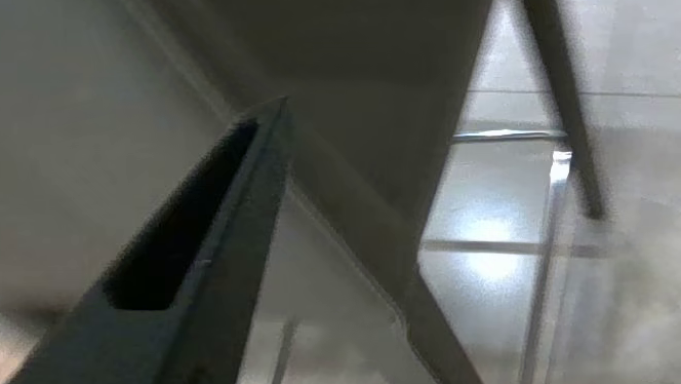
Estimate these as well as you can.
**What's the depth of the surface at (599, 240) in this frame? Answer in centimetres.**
90.7 centimetres.

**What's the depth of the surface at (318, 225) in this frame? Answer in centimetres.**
28.0 centimetres.

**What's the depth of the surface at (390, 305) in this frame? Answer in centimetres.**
32.8 centimetres.

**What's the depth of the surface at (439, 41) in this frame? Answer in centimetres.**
39.3 centimetres.

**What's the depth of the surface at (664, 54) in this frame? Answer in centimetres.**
105.4 centimetres.

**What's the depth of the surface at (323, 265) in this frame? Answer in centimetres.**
30.2 centimetres.

